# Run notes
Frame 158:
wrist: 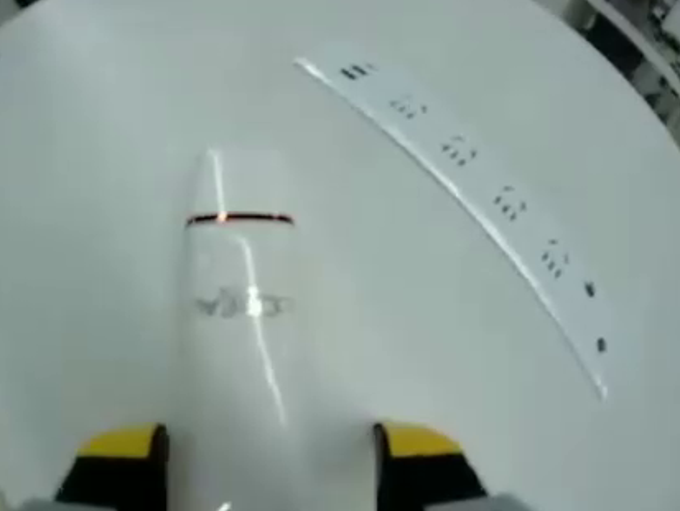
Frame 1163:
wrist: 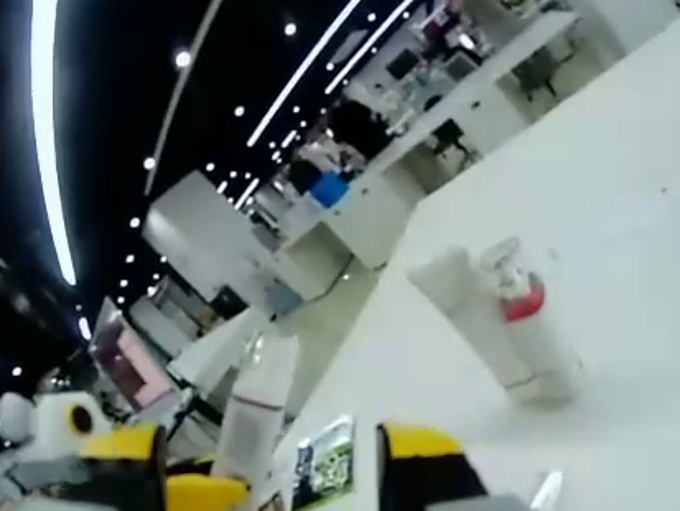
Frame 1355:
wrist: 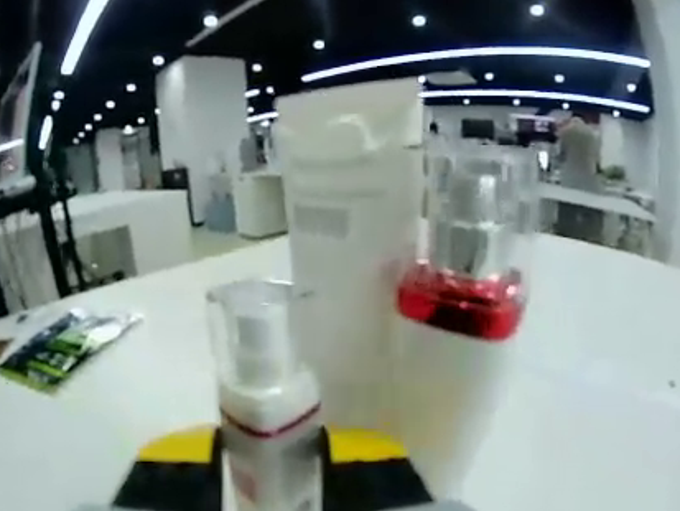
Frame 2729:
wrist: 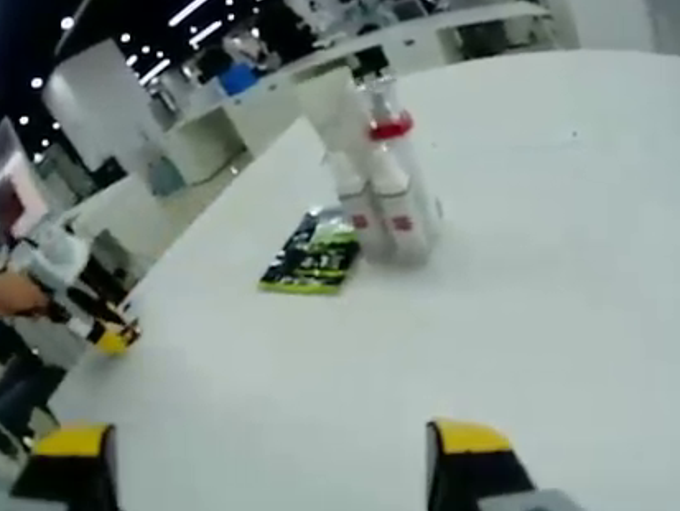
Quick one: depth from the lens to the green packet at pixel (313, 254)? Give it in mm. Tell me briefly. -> Somewhere near 404 millimetres.
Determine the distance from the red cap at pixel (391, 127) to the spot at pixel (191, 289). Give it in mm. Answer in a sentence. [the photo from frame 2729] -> I get 351 millimetres.
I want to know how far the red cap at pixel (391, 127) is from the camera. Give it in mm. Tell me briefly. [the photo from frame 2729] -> Roughly 280 millimetres.
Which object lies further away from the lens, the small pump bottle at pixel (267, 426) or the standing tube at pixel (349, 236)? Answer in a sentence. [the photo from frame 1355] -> I'd go with the standing tube.
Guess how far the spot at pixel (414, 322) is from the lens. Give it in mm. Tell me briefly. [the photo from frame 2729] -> Estimated at 280 millimetres.
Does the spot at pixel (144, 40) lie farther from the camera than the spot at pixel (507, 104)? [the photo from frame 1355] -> no
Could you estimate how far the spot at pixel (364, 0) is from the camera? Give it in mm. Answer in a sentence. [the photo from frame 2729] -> It's 4398 millimetres away.
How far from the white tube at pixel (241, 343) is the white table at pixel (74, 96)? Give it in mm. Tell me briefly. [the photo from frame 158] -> Close to 207 millimetres.
